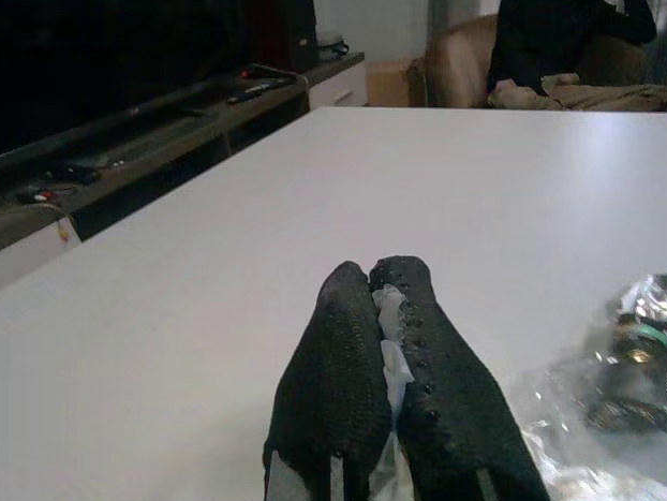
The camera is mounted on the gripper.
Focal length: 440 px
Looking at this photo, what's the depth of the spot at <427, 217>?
The camera sees the spot at <427, 217> at a depth of 43.1cm.
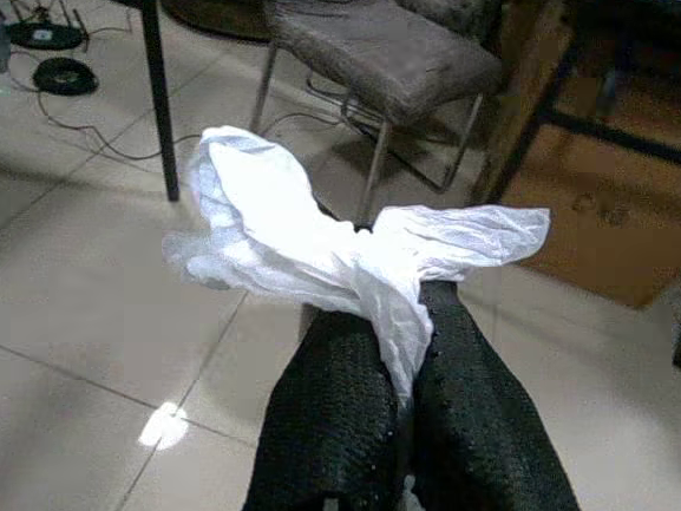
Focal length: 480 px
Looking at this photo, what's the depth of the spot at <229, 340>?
The camera sees the spot at <229, 340> at a depth of 95.8cm.
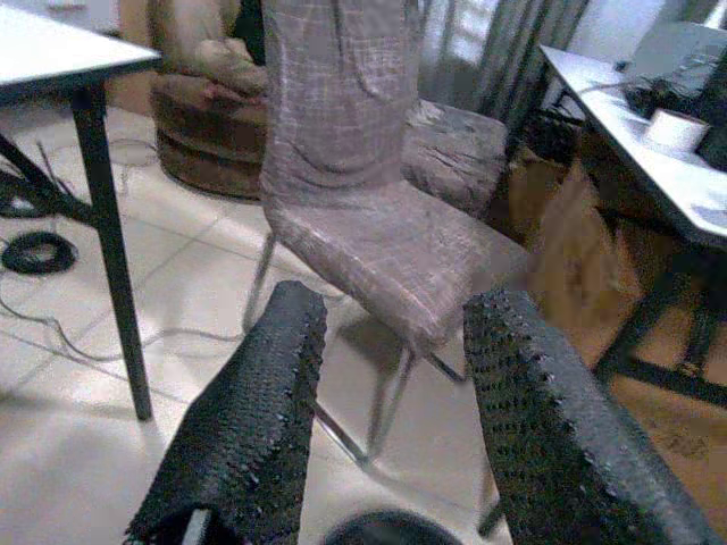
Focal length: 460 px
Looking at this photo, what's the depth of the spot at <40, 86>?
The camera sees the spot at <40, 86> at a depth of 44.0cm.
